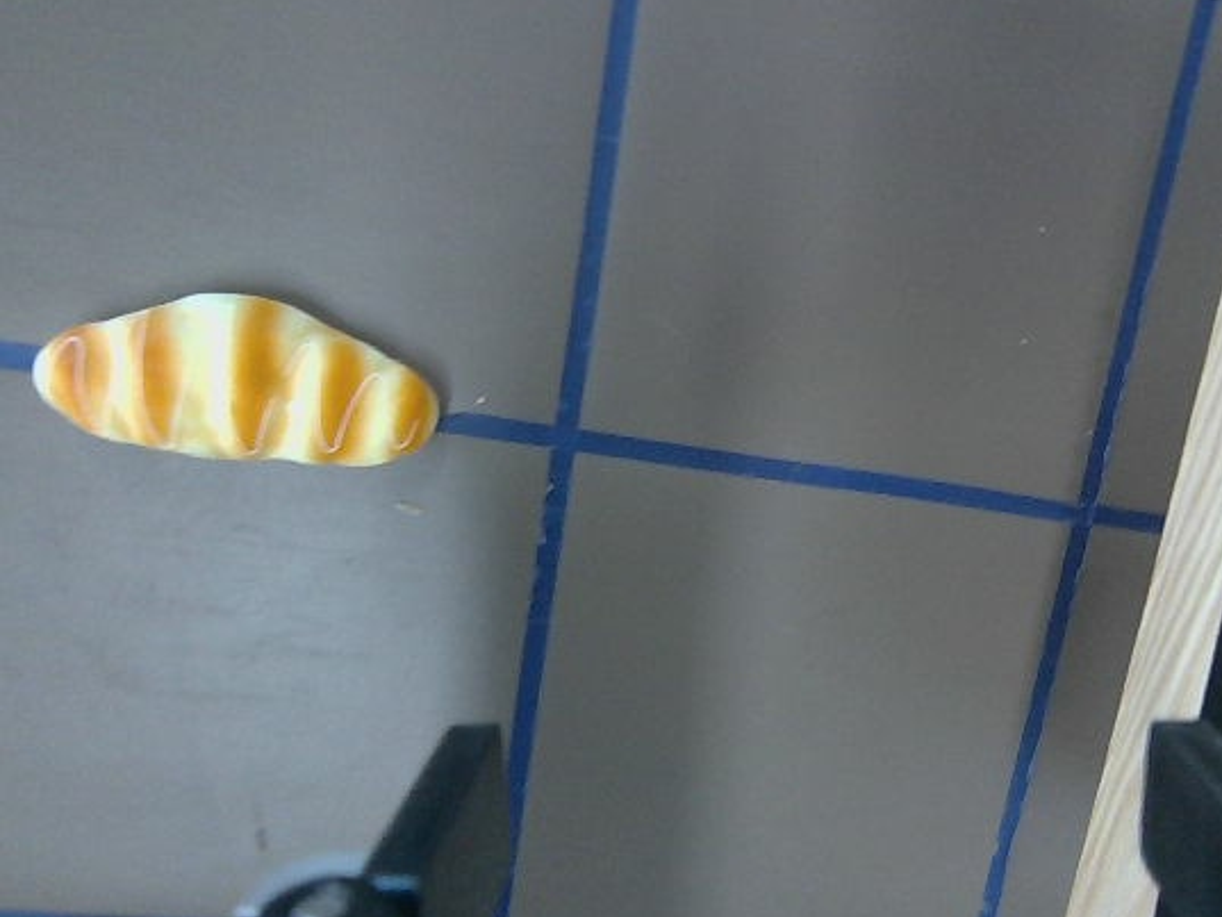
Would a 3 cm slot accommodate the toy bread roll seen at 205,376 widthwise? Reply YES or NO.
NO
